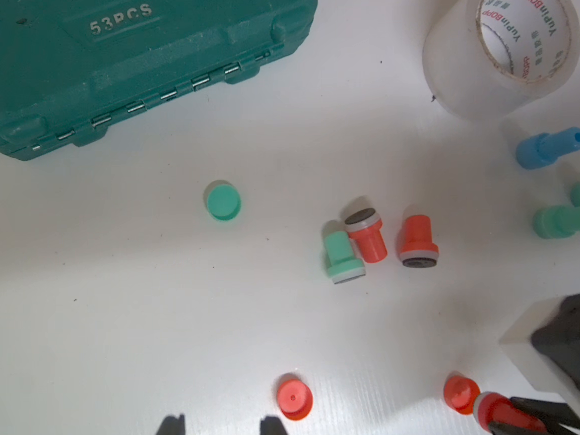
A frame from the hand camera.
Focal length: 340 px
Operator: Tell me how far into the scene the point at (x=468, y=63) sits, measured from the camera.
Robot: 0.295 m
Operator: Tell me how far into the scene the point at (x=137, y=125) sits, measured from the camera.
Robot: 0.245 m
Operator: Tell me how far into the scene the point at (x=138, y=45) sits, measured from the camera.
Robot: 0.200 m
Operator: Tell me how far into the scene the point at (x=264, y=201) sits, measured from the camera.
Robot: 0.267 m
